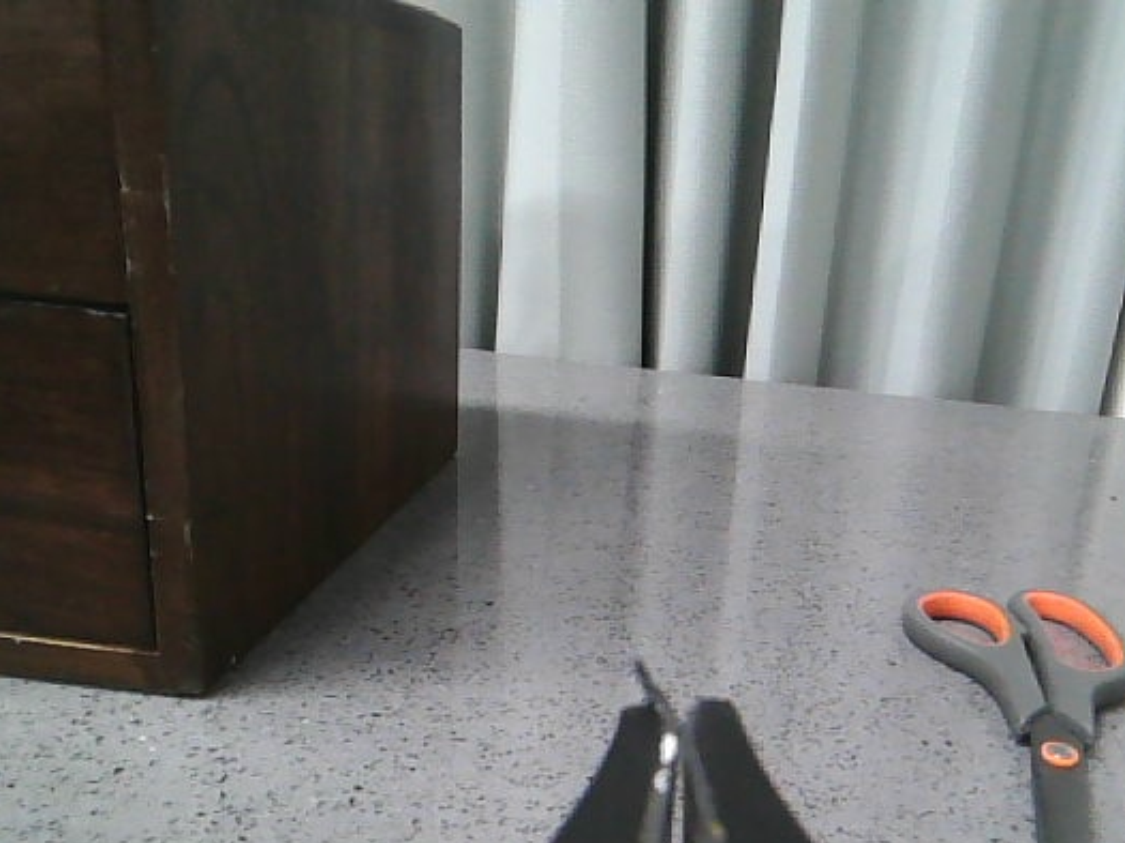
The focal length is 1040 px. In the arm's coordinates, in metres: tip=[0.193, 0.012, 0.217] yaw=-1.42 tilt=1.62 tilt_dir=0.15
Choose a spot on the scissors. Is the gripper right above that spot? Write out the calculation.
Scissors: at (1057, 749)
Where the gripper would land: below the picture
Error right in the picture: about 0.112 m
Error up in the picture: about 0.167 m
Picture right, in the arm's axes = (cos(yaw), sin(yaw)) = (cos(-1.42), sin(-1.42)) = (0.150, -0.989)
Picture up, in the arm's axes = (-sin(yaw), cos(yaw)) = (0.989, 0.150)
Move = error right * picture right + error up * picture up = 0.112 * (0.150, -0.989) + 0.167 * (0.989, 0.150) = (0.182, -0.086) m
Target = tip + move = (0.193, 0.012) + (0.182, -0.086) = (0.375, -0.074) m
Distance to move = sqrt(0.182^2 + (-0.086)^2) = 0.201 m
Lined up (within 0.02 m)? 0.201 >= 0.02, so no
